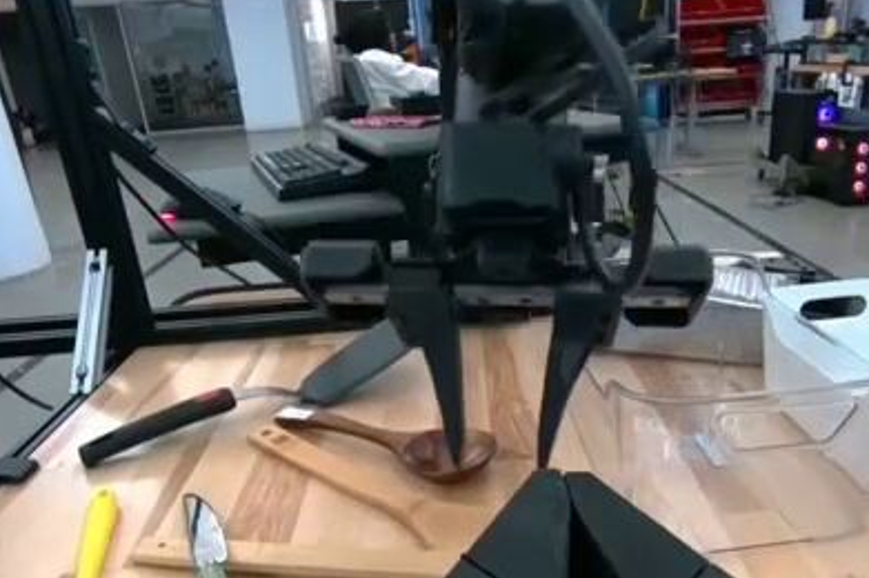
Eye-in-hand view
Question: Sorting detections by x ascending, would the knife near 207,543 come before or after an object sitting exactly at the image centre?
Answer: Before

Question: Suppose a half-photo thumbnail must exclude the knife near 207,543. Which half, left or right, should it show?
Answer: Right

